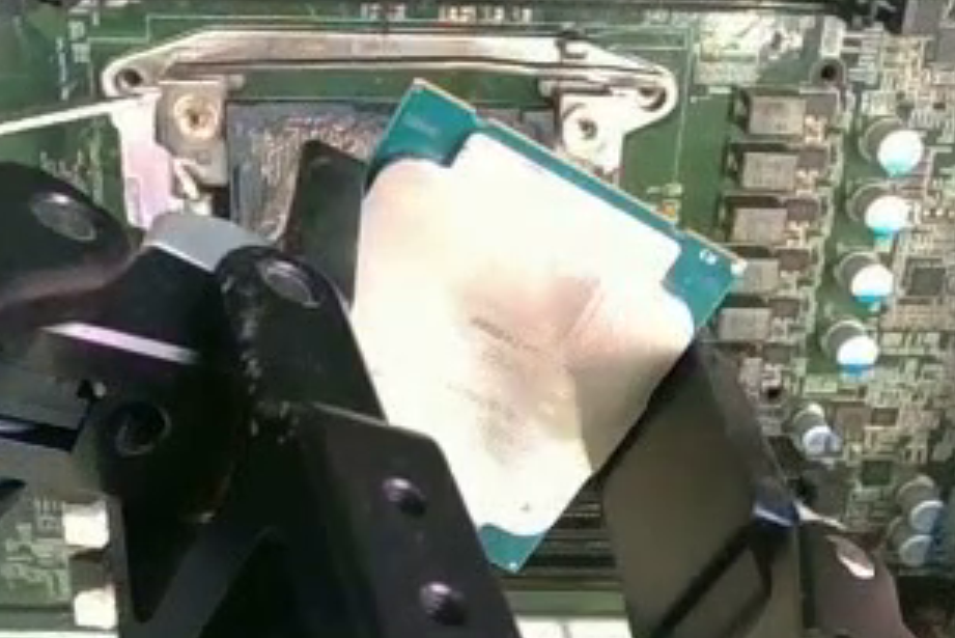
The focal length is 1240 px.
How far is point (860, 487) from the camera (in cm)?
26.3
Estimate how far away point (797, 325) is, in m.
0.244
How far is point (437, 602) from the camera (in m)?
0.081
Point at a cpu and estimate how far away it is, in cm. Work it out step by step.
Pixel: (536, 331)
Edges: (362, 226), (632, 425)
Apparent size = √((632 - 362)² + (425 - 226)²) = 335 px
Real size ≈ 4.1 cm
Depth = focal length × real size / apparent size = 1240 × 4.1 / 335 = 15.2 cm
